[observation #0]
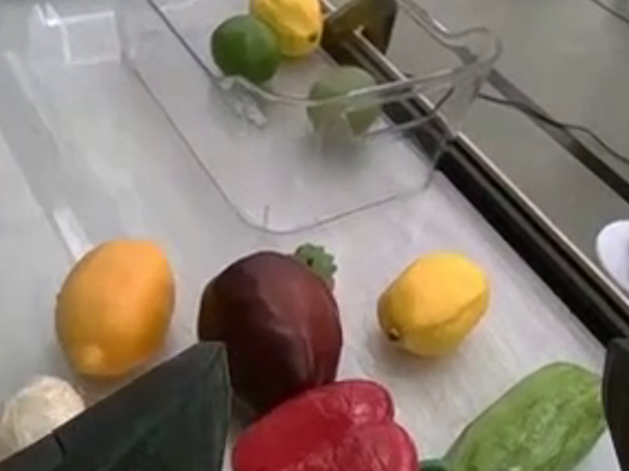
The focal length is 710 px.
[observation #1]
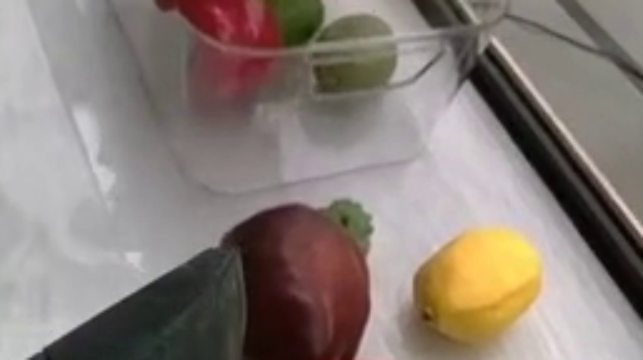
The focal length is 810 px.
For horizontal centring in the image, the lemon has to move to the left.
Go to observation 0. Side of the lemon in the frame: right.
